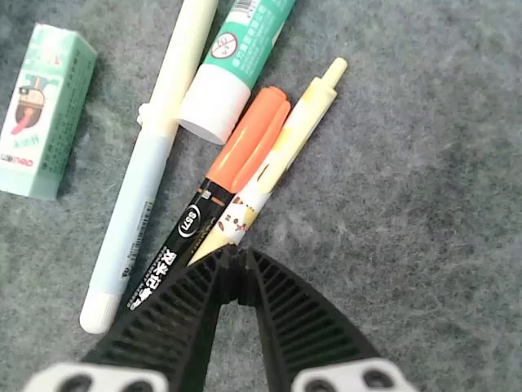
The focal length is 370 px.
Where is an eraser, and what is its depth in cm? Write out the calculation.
Location: (46, 110)
Edge pixels: (20, 194), (67, 30)
Span in pixels = sqrt((67 - 20)**2 + (194 - 30)**2) = 171 px
Physical span ~ 5.8 cm
Distance = focal length * physical span / span in pixels = 370 * 5.8 / 171 = 12.5 cm
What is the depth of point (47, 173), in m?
0.127
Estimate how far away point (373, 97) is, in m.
0.142
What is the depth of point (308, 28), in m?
0.145
